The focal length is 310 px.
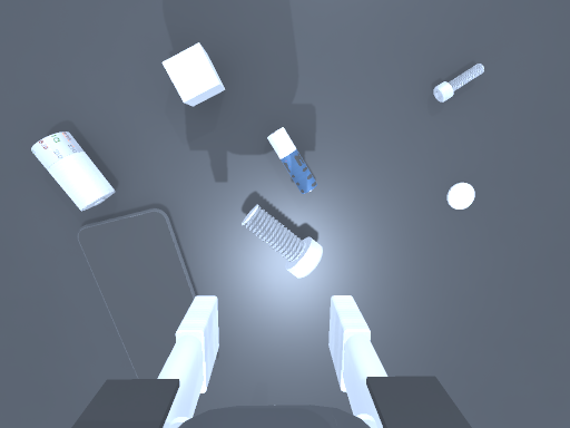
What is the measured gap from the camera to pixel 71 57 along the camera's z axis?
0.21 metres

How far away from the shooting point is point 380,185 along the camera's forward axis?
0.24 m

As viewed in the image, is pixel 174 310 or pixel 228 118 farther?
pixel 174 310

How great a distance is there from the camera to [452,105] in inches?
9.16

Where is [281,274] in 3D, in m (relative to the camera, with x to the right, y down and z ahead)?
(-0.003, 0.051, 0.259)

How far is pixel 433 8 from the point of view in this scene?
0.22 m

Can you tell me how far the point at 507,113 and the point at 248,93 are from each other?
7.78 inches

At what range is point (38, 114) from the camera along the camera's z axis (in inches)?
8.68

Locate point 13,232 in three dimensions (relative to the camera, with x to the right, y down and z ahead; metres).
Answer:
(-0.212, 0.014, 0.240)

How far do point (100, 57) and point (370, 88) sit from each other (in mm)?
192

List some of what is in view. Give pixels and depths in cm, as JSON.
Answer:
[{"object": "battery", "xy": [292, 161], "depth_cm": 22.3}, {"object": "coin", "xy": [461, 195], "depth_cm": 24.8}, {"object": "phone", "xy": [140, 282], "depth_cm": 24.6}, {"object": "block", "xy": [194, 75], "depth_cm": 19.5}, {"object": "bolt", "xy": [285, 242], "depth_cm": 22.7}]

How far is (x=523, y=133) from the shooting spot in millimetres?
240

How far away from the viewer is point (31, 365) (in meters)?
0.27

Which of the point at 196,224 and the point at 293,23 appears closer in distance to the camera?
the point at 293,23

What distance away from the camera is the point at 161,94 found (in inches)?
8.71

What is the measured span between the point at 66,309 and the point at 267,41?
0.27m

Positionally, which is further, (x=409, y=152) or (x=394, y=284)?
(x=394, y=284)

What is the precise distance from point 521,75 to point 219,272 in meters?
0.28
